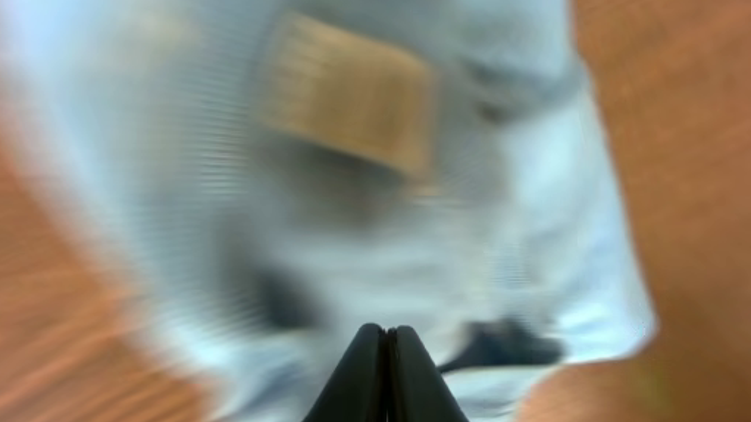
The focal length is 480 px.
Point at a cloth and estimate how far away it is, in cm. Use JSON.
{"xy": [143, 2], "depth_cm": 15.1}
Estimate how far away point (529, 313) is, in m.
0.20
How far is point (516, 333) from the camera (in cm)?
20.1
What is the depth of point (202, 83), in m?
0.16
